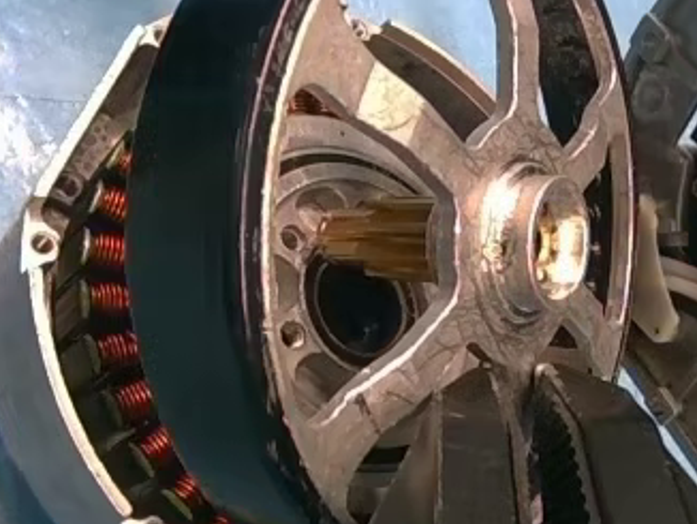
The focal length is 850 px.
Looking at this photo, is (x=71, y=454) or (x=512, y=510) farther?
(x=71, y=454)

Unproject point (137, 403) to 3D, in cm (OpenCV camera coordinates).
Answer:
(-2.8, 1.9, 11.4)

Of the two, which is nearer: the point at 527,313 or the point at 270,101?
the point at 270,101

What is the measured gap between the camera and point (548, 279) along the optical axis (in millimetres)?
105

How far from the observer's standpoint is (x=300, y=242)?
110mm

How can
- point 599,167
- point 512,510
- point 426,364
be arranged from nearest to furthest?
point 512,510
point 426,364
point 599,167

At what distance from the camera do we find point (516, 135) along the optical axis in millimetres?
107

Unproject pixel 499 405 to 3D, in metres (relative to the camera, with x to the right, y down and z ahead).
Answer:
(0.016, 0.015, 0.088)

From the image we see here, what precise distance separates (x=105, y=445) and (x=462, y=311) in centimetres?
5.0

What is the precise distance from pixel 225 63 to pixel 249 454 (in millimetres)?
37

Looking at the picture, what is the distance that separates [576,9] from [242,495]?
0.079m

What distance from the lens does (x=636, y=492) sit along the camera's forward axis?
0.070 metres

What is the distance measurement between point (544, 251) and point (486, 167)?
0.043 feet

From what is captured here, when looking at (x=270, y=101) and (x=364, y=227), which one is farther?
(x=364, y=227)

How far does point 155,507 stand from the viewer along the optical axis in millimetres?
109

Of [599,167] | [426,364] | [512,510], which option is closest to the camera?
[512,510]

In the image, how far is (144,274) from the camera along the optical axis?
0.287 feet

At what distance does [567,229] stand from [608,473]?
1.60 inches

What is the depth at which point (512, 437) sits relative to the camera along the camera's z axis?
0.269ft

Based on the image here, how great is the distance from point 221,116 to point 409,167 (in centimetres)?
2.6

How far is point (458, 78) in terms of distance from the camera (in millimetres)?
121

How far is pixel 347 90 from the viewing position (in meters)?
0.089

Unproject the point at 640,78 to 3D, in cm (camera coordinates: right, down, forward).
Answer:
(4.4, -2.7, 12.4)
